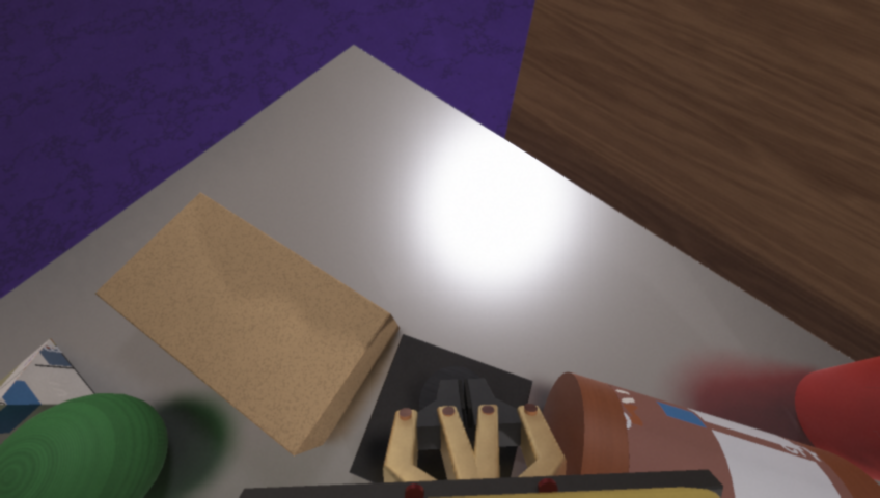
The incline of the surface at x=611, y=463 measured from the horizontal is 4°.
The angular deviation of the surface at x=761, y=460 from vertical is 55°.
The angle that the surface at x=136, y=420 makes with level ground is 77°.
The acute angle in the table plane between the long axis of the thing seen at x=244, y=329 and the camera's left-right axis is 32°.
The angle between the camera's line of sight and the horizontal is 66°.
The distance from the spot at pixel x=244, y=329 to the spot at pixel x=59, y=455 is 7.2 cm.
